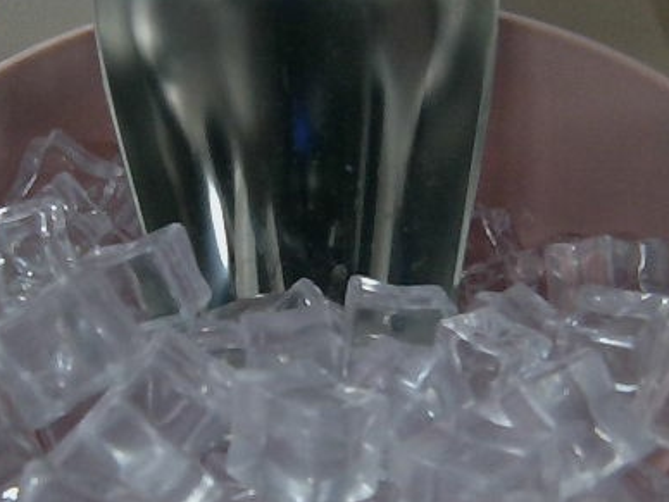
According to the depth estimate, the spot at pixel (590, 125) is 228 mm from the camera.
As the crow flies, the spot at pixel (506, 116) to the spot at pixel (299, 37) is 82 mm.
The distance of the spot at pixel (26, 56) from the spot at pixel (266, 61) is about 64 mm.
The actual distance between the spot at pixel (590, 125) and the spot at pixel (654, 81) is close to 19 mm.
